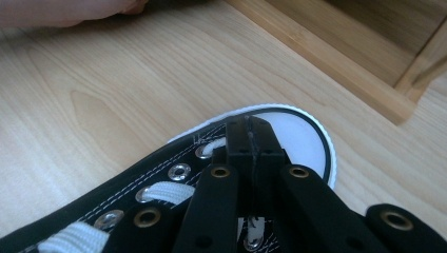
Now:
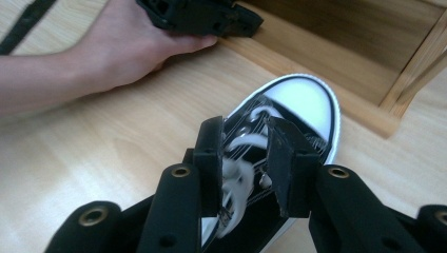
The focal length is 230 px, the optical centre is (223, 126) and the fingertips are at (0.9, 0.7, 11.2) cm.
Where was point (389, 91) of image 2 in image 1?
[404, 73]
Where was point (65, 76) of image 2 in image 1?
out of view
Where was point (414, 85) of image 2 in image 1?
[432, 71]
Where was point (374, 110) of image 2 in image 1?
[389, 91]
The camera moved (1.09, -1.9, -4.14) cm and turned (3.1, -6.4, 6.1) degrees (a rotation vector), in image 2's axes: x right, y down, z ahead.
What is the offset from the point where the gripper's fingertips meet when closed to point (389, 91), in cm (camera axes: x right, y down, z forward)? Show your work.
Same point in image 1: (404, 73)
Lens distortion: small
Without the rotation = (404, 73) rotated by (-3.1, 6.4, -6.1) degrees = (440, 59)
Disparity in x = 440 - 389 = 51 px
Pixels from centre = 440 - 223 = 217 px
Depth = (focal length * move right - pixels from centre * move ahead) / disparity = (230 * 1.09 - 217 * (-4.14)) / 51 = (250.7 - (-898.38)) / 51 = 1149.08 / 51 = 22.5 cm
Right of the camera ~ 16.5 cm
Down from the camera ~ -3.5 cm
From the fingertips = (right, down, depth) - fingertips = (16.5, -3.5, 22.5) - (0.9, 0.7, 11.2) = (15.6, -4.2, 11.3) cm
Between the fingers? no
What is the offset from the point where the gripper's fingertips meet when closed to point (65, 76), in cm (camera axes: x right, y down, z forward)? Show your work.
Same point in image 1: out of view, so can't triangulate
Estimated depth ~ 19.6 cm
Right of the camera = (x - centre x) * depth / focal length = (65 - 223) * 19.6 / 230 = -13.5 cm
Down from the camera = (y - centre y) * depth / focal length = (76 - 126) * 19.6 / 230 = -4.3 cm
From the fingertips = (right, down, depth) - fingertips = (-13.5, -4.3, 19.6) - (0.9, 0.7, 11.2) = (-14.4, -5.0, 8.4) cm
Between the fingers? no
